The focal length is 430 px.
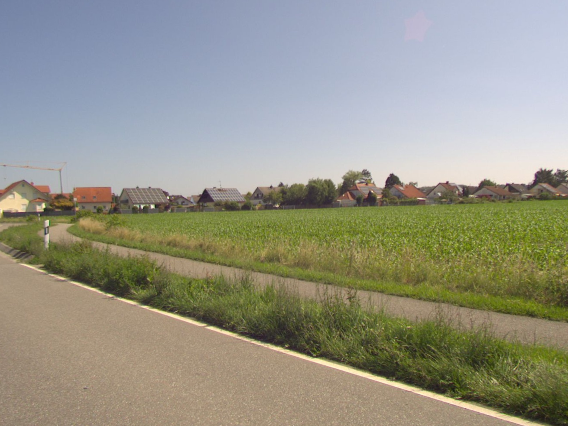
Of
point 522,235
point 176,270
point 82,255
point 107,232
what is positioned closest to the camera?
point 82,255

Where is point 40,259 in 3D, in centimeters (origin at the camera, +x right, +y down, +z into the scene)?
(-722, 134, 1287)

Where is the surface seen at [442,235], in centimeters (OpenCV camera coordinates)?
(784, 107, 2141)

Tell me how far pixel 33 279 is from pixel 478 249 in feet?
48.7

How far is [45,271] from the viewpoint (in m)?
10.8

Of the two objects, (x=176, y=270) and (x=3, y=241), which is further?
(x=3, y=241)

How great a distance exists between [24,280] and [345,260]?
7420mm

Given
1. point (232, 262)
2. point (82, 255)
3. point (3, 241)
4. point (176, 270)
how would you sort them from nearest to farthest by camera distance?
point (82, 255) < point (176, 270) < point (232, 262) < point (3, 241)

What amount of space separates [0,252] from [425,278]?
596 inches

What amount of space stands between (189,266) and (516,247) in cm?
1157

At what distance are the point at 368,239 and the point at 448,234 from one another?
391 centimetres

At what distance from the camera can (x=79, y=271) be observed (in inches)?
384

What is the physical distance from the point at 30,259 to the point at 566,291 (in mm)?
13318

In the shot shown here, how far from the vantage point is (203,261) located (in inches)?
518

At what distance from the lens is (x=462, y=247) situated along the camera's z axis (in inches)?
662

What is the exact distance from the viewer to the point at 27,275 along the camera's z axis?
33.3ft

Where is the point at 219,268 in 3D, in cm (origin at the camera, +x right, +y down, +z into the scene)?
(-175, 144, 1177)

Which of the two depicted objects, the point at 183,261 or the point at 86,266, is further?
the point at 183,261

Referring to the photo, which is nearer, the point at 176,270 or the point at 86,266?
the point at 86,266

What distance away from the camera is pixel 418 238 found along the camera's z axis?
20.1 m

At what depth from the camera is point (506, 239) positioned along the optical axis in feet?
62.9

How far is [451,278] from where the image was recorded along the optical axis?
8.60 m

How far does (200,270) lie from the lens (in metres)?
11.4
